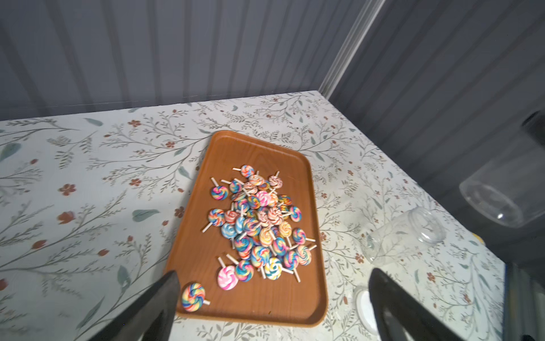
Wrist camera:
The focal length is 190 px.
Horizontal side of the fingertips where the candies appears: left
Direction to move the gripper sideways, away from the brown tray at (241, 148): right.
